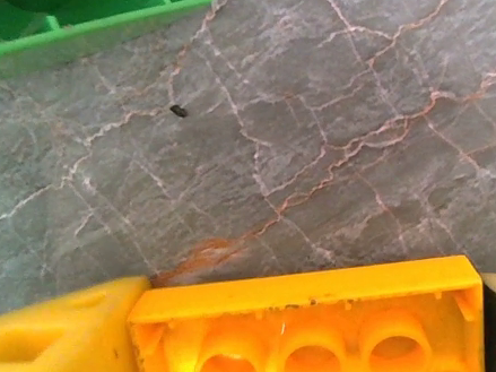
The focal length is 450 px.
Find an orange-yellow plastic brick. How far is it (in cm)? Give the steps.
Position in the image: (379, 335)
Endpoints: (133, 339), (482, 332)
Size in the image = sqrt((482 - 133)**2 + (339 - 332)**2) = 349 px
Physical size ~ 6.2 cm
Depth = focal length * physical size / size in the image = 450 * 6.2 / 349 = 8.0 cm
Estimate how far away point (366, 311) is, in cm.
8.0
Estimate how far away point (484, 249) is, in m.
0.090
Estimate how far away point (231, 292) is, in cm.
8.2
